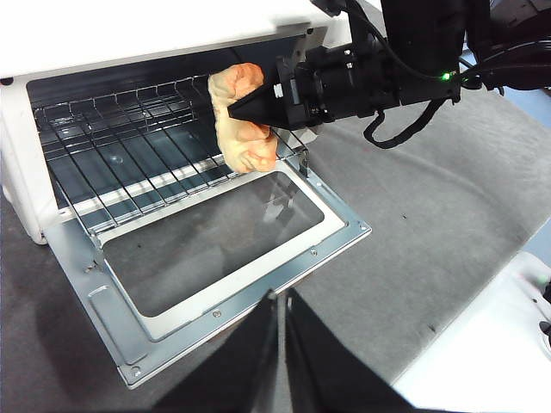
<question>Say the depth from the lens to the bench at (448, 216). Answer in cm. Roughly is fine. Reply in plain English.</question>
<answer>Roughly 57 centimeters.</answer>
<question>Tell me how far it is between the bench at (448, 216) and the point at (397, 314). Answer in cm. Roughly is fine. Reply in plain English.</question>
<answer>Close to 20 centimeters.</answer>
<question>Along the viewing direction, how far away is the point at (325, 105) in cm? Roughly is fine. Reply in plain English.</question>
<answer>About 33 centimeters from the camera.</answer>
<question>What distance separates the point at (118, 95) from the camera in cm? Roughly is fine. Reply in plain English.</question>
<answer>Somewhere near 47 centimeters.</answer>
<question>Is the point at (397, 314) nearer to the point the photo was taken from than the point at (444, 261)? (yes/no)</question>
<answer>Yes</answer>
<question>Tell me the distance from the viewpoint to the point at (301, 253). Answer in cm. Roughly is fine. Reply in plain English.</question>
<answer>41 centimeters, roughly.</answer>
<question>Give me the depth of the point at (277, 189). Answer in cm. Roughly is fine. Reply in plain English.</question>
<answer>Approximately 51 centimeters.</answer>
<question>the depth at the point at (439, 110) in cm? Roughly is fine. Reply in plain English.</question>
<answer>I'd estimate 76 centimeters.</answer>
